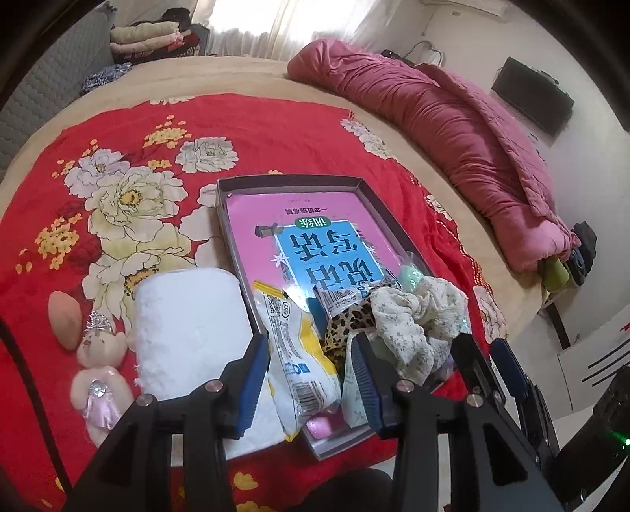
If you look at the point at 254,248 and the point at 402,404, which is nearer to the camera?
the point at 402,404

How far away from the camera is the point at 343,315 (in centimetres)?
20.0

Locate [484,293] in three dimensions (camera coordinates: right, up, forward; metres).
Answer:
(0.309, -0.032, 0.351)

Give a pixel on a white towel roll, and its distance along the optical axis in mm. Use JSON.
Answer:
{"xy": [189, 331], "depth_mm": 128}

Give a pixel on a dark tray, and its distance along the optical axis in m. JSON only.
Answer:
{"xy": [224, 220], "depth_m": 0.231}

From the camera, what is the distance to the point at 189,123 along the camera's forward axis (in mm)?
378

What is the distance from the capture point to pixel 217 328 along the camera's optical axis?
0.451 feet

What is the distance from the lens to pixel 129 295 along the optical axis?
0.18 metres

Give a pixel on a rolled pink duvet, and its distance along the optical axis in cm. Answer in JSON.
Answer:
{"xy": [452, 130], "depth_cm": 53.4}

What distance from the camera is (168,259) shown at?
218 millimetres

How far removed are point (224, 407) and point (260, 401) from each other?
0.06 meters

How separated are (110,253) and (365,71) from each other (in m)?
1.06

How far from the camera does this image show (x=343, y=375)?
0.596 feet

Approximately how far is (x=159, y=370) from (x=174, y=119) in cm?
51.3

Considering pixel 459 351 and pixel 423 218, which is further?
pixel 423 218

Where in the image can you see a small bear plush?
(100, 378)

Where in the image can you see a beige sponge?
(65,322)

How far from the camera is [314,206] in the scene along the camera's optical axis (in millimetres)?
326

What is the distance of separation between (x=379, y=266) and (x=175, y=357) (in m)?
0.25

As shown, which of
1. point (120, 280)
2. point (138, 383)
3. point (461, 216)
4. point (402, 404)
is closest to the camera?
point (402, 404)

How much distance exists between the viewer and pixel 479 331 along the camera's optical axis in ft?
0.94

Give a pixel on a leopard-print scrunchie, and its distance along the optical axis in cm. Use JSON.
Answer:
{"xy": [350, 322], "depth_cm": 19.5}

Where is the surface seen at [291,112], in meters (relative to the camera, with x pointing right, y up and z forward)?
(-0.050, 0.416, 0.513)
